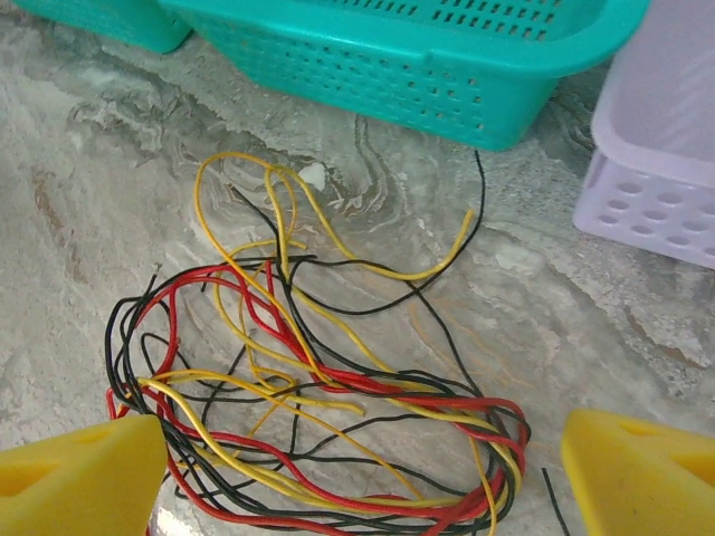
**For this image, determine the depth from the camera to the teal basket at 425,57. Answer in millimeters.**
About 157 millimeters.

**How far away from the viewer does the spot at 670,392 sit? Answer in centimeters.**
About 19.2 centimeters.

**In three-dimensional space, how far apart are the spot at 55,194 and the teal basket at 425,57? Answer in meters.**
About 0.294 meters.

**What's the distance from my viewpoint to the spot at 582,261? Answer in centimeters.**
About 22.1 centimeters.

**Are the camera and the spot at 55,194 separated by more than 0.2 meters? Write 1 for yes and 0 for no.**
1

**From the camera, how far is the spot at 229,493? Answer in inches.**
About 7.3 inches.

